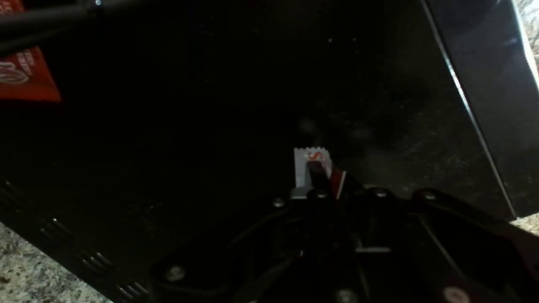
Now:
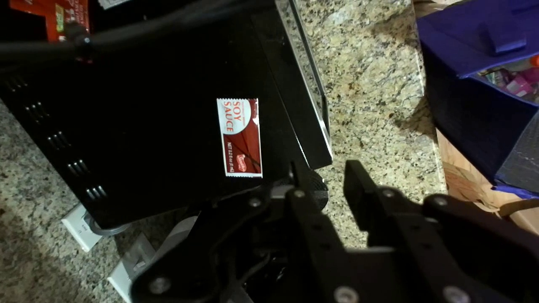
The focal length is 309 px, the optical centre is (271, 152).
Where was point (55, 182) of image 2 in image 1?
hidden
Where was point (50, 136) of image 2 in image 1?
[43, 227]
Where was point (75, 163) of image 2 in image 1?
[90, 257]
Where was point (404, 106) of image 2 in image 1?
out of view
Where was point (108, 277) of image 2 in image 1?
out of view
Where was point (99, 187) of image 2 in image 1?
[135, 283]
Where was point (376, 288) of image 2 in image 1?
on the gripper
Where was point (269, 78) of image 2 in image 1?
[436, 55]
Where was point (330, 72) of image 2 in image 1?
hidden
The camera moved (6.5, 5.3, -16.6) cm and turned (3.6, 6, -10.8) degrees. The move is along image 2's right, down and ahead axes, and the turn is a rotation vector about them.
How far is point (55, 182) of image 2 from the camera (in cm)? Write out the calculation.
In image 1: hidden, so can't triangulate
Estimated depth ≈ 48.4 cm
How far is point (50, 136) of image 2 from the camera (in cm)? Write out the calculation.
In image 1: (43, 227)
Lens distortion: small
Corrected for the turn = (43, 227) rotated by (-3.6, -6, 10.8) degrees = (-29, 203)
Disparity in x = -29 − 50 = -79 px
Pixels from centre = -29 − 271 = -300 px
Depth = (focal length × move right − pixels from centre × move ahead) ÷ disparity = (309 × 6.5 − (-300) × (-16.6)) ÷ (-79) = (2008.5 − 4980) ÷ (-79) = -2971.5 ÷ (-79) = 37.6 cm
